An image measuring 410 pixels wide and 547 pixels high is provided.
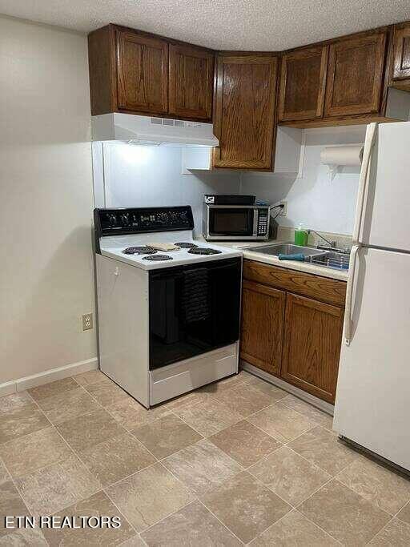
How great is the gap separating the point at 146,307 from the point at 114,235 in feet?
2.26

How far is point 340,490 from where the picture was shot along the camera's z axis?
1933 mm

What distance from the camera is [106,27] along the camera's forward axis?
2.40 metres

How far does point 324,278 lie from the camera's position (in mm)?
2389

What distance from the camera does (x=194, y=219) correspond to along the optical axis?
3.38m

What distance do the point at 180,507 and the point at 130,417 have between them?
2.49ft

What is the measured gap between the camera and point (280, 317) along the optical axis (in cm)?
270

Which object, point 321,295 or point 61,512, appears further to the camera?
point 321,295

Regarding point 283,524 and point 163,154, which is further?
point 163,154

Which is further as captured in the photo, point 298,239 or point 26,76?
point 298,239

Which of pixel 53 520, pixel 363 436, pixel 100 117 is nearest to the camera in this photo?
pixel 53 520

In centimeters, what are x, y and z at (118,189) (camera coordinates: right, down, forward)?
(-62, -60, 292)

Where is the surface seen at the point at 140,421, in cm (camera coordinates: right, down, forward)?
(-38, 88, 243)

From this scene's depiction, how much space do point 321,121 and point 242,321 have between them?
4.79 ft

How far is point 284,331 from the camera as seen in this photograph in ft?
8.81

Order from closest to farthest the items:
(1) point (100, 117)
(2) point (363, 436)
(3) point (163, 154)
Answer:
(2) point (363, 436)
(1) point (100, 117)
(3) point (163, 154)

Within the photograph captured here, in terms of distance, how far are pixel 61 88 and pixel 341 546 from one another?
2.83 metres

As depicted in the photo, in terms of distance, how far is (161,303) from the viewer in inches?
95.7

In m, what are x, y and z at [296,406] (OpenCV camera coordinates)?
(0.59, 0.85, 2.62)

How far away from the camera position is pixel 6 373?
105 inches

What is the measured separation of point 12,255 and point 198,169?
145 centimetres

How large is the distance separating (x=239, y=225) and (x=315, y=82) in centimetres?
111

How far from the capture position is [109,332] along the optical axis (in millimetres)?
2852
